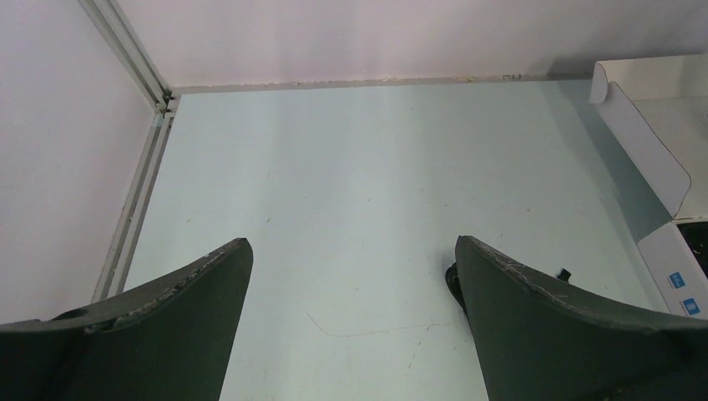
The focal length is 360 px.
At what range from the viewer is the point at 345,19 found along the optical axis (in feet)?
1.739

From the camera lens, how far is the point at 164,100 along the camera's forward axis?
2.051 ft

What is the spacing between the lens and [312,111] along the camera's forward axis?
582mm

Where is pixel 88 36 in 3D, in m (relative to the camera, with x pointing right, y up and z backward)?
(-0.360, 0.221, -0.478)

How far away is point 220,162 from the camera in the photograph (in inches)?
20.96

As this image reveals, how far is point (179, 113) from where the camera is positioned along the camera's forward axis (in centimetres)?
58.4

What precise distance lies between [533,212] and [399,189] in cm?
18.2

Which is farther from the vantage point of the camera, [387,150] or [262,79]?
[262,79]

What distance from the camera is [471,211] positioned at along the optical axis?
0.484 m

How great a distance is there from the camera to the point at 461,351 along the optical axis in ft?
1.296

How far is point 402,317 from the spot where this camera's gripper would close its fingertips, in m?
0.294

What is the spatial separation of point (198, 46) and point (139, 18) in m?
0.082

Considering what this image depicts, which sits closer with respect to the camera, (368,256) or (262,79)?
(368,256)

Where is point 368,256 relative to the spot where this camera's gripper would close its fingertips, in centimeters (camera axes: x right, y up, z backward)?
(1.6, -5.1, -30.4)

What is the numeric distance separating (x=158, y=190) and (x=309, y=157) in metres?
0.219

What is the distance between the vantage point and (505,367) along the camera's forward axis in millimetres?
101

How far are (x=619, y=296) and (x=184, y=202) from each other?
22.32 inches

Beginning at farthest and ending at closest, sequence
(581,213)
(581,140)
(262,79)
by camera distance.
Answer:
(262,79), (581,140), (581,213)

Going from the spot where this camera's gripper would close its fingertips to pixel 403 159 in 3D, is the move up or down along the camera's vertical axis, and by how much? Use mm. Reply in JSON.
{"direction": "up", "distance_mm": 79}

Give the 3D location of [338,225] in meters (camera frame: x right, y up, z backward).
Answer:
(-0.024, -0.033, -0.476)

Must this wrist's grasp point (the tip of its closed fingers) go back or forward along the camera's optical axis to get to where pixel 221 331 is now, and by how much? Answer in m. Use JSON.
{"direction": "back", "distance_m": 0.033}

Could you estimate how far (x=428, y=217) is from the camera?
481 mm

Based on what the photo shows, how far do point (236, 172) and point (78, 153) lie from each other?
0.195 metres

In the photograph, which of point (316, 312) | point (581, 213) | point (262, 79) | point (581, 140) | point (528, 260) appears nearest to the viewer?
point (316, 312)

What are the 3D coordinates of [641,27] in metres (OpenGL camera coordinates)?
(0.446, 0.270, -0.557)

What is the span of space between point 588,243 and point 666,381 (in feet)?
1.568

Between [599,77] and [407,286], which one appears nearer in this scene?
[407,286]
